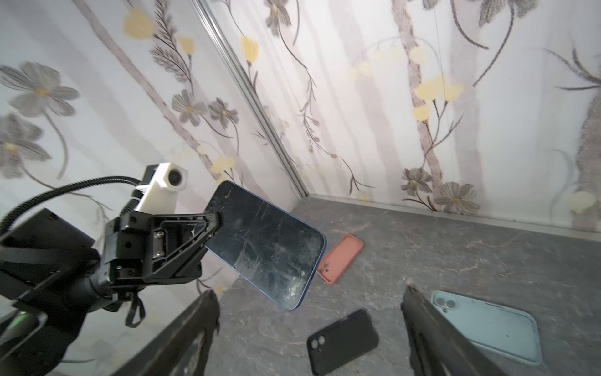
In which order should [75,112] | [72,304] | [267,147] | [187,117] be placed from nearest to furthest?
[72,304] → [75,112] → [187,117] → [267,147]

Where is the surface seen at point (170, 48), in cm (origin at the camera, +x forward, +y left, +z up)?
(62.4, 40.6, 36.4)

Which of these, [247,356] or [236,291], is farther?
[236,291]

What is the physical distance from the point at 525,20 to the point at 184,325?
0.537 meters

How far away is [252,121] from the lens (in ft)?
2.695

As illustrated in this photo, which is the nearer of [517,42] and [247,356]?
[517,42]

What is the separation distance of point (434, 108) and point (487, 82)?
0.099 meters

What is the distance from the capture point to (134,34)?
0.567 metres

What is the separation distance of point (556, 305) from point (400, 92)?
18.29 inches

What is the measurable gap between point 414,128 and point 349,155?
0.224 meters

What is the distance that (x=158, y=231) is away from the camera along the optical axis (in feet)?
0.776

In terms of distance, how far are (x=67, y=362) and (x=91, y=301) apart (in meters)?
0.518

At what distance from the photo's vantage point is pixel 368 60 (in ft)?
1.642

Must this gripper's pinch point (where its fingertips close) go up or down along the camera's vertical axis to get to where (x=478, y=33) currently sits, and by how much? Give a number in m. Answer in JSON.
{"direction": "up", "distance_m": 0.290}

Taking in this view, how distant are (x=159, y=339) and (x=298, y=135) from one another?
0.764 meters

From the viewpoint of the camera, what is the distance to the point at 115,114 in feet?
1.813

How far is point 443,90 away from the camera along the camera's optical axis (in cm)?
44.8

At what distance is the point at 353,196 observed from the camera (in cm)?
82.0

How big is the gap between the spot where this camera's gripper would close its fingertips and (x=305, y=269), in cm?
9.9

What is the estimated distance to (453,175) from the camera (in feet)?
1.781

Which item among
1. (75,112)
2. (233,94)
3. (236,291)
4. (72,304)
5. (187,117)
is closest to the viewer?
(72,304)

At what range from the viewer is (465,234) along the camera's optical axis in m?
0.516

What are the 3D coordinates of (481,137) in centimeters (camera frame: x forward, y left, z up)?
(45.8, -37.4, 8.7)

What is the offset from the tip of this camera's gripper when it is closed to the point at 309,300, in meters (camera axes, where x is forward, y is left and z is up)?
(0.474, -0.003, -0.252)

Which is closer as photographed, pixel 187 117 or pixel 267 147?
pixel 187 117

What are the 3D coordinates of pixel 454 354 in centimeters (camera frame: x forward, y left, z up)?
(6.2, -4.3, -4.8)

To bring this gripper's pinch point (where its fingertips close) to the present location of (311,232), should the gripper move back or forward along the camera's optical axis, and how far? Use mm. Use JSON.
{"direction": "forward", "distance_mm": 105}
